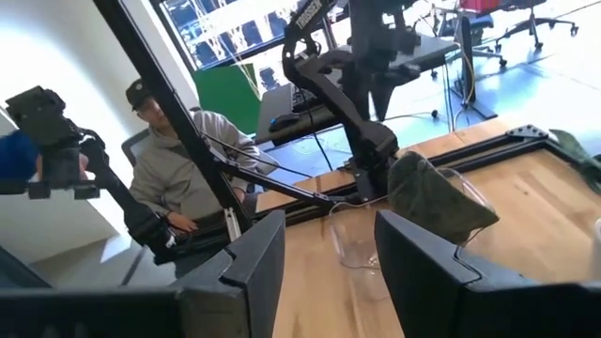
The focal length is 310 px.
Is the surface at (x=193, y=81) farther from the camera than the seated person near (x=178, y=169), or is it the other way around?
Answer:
surface at (x=193, y=81)
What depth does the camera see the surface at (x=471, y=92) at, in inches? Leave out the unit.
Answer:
105.7
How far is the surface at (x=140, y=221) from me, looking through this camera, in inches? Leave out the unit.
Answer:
30.3
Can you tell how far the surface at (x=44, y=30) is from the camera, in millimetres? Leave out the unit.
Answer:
2592
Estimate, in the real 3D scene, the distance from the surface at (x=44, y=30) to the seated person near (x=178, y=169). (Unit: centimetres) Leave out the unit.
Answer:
232.5
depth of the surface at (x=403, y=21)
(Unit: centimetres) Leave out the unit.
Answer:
44.4
